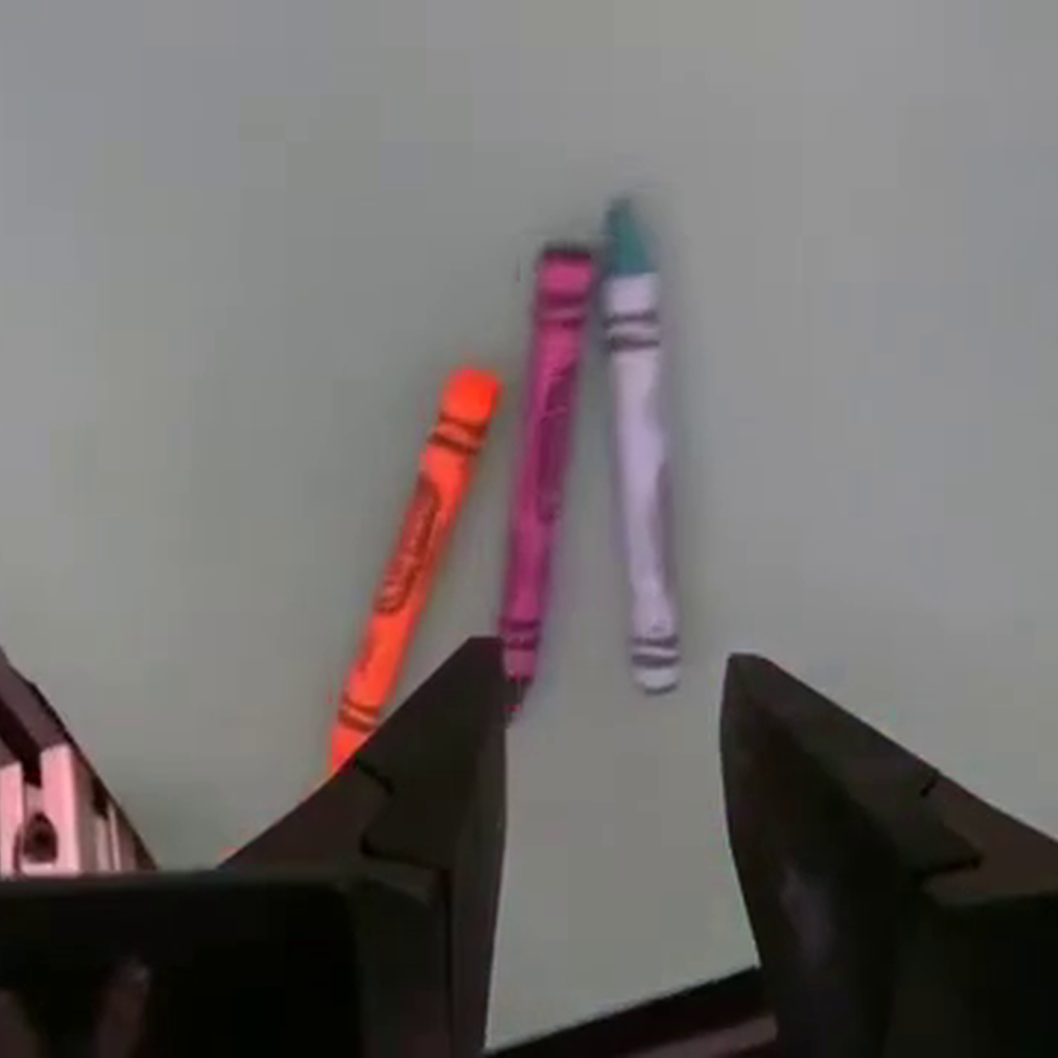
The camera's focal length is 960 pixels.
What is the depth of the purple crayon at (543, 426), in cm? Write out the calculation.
Actual size ≈ 7.5 cm
Edge pixels: (508, 678), (569, 248)
Apparent size = √((569 - 508)² + (678 - 248)²) = 434 px
Depth = focal length × actual size / apparent size = 960 × 7.5 / 434 = 16.6 cm
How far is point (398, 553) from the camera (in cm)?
16.7
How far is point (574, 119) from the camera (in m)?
0.148
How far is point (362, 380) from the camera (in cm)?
16.5
